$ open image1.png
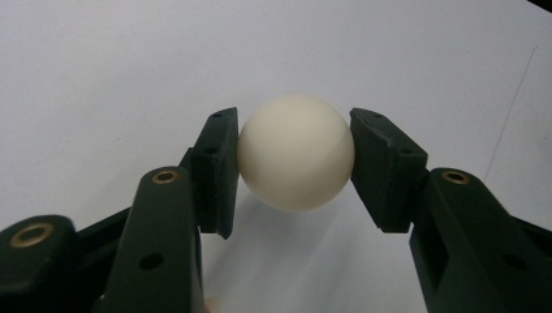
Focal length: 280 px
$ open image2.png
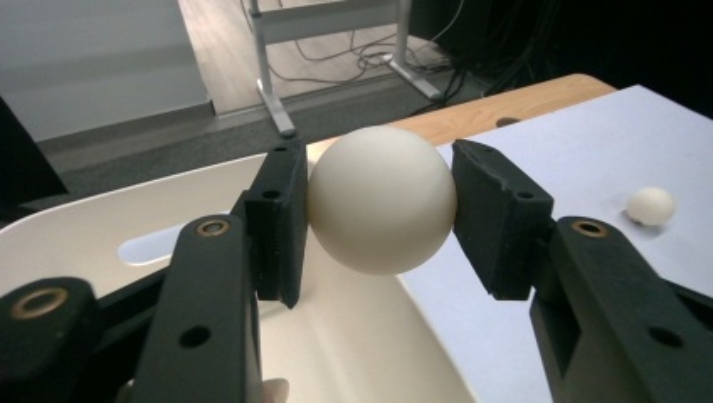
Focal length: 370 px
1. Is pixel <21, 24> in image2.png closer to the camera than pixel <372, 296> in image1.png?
No
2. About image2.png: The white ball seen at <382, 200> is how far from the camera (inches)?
4.1
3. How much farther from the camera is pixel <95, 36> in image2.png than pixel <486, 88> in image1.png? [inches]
45.2
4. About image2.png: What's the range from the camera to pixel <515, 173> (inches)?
3.6
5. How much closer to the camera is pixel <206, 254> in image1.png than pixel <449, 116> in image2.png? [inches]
17.7
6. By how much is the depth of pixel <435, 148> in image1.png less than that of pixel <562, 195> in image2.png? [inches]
9.8
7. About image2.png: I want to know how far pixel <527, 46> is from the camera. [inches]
61.6
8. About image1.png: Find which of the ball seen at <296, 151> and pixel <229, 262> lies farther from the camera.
pixel <229, 262>
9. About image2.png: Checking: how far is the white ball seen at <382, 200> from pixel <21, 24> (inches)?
68.0
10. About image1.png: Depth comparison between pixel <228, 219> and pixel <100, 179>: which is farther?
pixel <100, 179>
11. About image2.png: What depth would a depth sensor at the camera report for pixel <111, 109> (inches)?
60.4
